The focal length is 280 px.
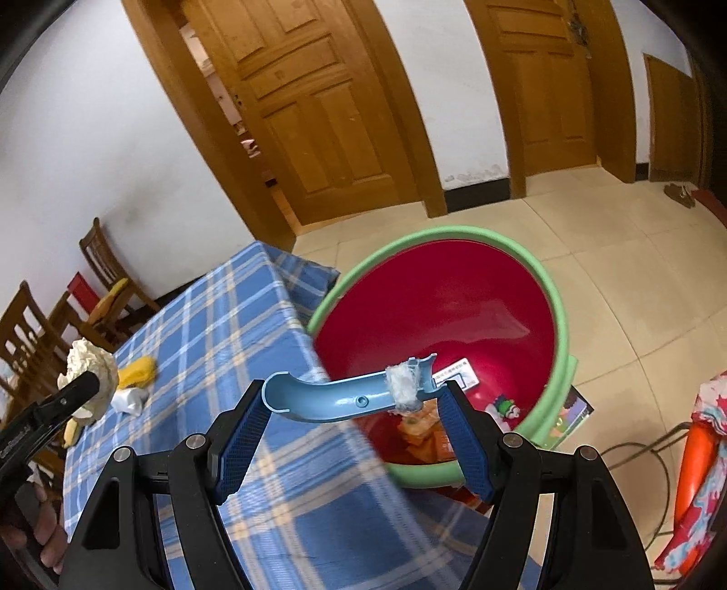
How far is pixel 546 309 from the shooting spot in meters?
0.198

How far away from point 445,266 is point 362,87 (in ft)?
4.041

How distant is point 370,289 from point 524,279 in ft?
0.561

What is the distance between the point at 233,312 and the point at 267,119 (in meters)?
1.430

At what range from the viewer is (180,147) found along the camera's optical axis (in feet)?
3.234

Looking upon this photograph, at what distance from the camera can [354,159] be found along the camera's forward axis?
1.342 metres

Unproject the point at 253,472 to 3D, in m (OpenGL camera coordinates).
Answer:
(-0.073, -0.113, -0.165)

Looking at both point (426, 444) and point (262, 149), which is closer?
point (426, 444)

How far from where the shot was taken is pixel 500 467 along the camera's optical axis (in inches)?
2.47

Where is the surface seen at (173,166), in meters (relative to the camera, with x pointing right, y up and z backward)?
(-0.926, 0.730, -1.054)

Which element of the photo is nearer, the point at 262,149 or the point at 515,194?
the point at 515,194

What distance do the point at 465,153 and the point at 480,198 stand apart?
0.796 feet

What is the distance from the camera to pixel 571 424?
310mm

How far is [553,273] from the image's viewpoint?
82.4 centimetres

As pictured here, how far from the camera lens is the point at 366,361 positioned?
366 millimetres

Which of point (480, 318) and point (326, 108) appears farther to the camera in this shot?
point (326, 108)

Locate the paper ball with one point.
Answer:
(91, 366)

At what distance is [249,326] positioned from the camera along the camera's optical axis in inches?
11.01
